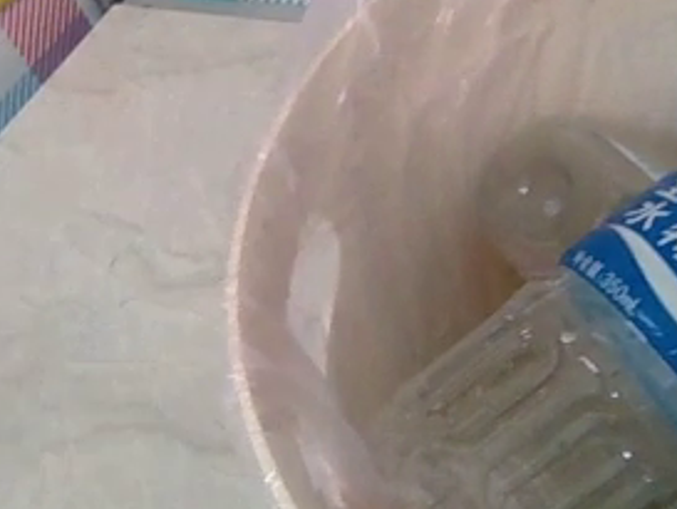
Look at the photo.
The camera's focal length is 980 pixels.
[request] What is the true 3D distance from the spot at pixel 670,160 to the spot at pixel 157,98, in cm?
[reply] I get 51.5 cm.
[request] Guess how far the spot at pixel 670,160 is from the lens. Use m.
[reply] The camera is 0.373 m from the spot at pixel 670,160.
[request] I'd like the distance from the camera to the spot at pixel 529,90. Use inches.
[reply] I'd say 13.1 in.
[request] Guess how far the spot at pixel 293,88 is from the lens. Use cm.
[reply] It's roughly 26.7 cm from the lens.
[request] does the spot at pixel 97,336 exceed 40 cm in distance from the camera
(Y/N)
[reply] Y
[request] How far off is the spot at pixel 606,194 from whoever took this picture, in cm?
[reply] Roughly 30.8 cm.
